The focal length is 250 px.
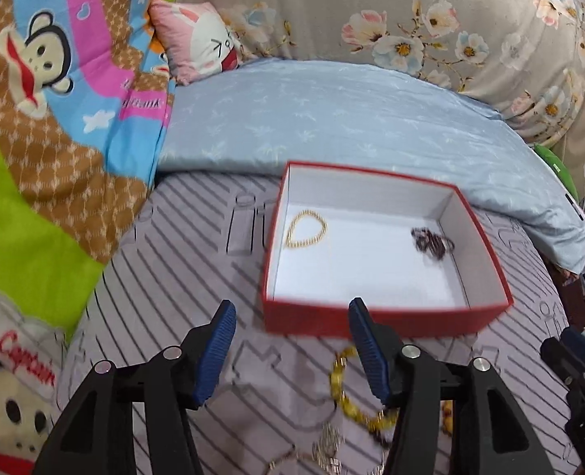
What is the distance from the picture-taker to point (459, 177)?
13.98 inches

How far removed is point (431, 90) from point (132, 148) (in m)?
1.056

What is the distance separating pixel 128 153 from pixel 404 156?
0.452 meters

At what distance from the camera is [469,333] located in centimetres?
20.2

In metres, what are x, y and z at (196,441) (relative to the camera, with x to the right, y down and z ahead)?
(-0.074, 0.160, 0.138)

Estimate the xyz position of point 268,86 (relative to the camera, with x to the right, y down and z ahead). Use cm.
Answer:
(-6.5, -41.6, 60.5)

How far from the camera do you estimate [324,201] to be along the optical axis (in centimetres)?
32.1

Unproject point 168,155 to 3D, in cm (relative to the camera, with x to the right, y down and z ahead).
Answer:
(-19.4, -12.8, 34.6)

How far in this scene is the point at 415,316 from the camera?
16.5cm

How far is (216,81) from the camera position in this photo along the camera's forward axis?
643mm

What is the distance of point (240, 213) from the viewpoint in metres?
0.312

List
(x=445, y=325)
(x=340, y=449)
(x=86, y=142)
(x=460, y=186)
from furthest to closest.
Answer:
1. (x=460, y=186)
2. (x=86, y=142)
3. (x=445, y=325)
4. (x=340, y=449)

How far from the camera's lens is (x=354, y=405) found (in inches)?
6.61

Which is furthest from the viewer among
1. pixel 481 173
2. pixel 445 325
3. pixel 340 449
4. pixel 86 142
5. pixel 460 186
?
pixel 481 173

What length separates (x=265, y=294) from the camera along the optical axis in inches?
6.51

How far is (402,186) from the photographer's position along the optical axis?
292 millimetres

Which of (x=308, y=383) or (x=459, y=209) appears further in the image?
(x=459, y=209)

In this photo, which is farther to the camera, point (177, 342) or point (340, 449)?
point (177, 342)

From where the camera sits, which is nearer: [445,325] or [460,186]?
[445,325]

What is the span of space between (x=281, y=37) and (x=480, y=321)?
3.584 ft

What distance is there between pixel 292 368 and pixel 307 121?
410mm

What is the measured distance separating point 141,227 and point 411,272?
33.7 cm

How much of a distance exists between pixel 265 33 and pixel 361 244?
0.977 meters
